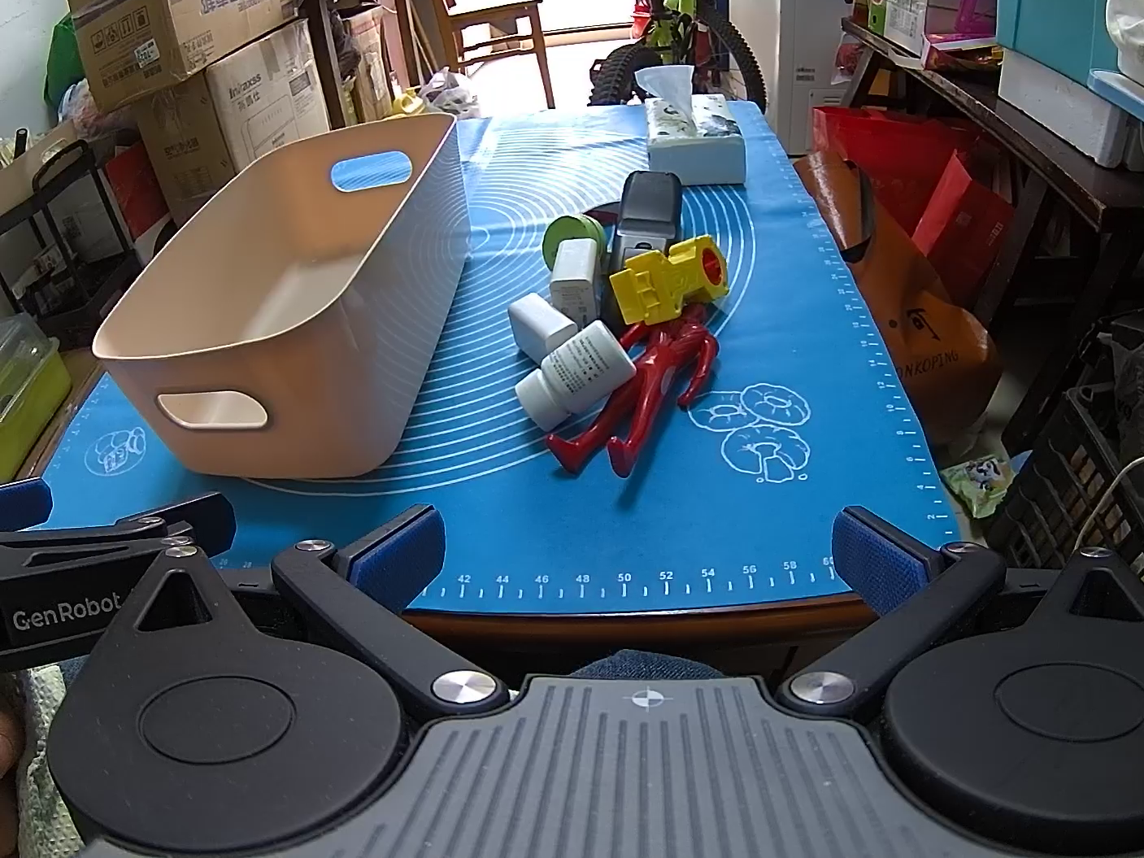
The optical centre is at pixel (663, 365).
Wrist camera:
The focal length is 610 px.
From the gripper camera's point of view, where exactly is the white bottle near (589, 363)? Please answer with x, y, z in centimeters using the axes x right, y forward, z up. (-3.2, 32.6, 0.6)
Determine the 3D coordinates of the yellow toy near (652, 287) in the camera frame, defined as x right, y forward, z up, and express them in centimeters. (0.2, 36.1, 5.2)
